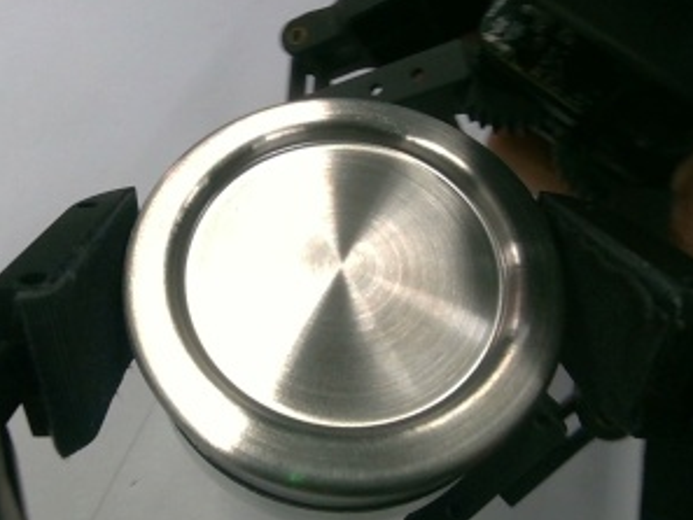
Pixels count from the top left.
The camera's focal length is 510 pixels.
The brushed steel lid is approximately 0.070 m in width.
